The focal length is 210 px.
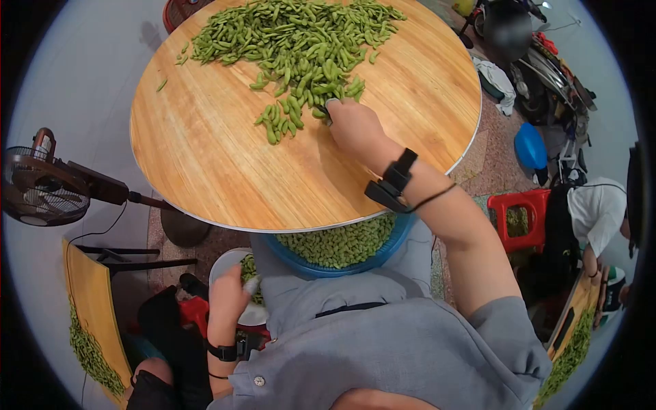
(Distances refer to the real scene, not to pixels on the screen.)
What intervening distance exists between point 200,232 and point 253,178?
990mm

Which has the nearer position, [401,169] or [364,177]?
[401,169]

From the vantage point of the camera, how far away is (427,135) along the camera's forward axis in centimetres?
38.2

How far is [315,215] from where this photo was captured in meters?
0.351

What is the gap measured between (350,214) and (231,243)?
0.937 metres

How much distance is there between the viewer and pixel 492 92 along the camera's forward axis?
1.230 m

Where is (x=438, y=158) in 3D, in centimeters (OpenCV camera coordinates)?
(22.7, -7.5, 37.1)

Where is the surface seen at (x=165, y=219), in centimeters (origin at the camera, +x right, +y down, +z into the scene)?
(-106.7, 15.6, 109.5)

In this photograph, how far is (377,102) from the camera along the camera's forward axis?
1.303 ft

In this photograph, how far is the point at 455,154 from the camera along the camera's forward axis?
0.377m

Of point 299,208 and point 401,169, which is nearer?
point 401,169

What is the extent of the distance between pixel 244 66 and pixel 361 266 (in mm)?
576

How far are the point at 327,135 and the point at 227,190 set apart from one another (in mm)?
210

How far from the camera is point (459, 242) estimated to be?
0.236 metres

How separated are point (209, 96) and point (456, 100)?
1.972 ft

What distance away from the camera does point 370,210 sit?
1.149ft

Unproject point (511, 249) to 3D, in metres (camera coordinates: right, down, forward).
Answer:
(1.248, 0.358, 0.947)

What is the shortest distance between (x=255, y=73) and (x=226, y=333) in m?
0.536

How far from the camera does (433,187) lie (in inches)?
9.97

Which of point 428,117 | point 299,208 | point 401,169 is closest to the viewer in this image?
point 401,169

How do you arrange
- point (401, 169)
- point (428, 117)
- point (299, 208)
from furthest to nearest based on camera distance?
point (428, 117)
point (299, 208)
point (401, 169)

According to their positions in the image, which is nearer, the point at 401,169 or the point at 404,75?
the point at 401,169

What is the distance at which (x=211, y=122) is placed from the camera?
388 millimetres
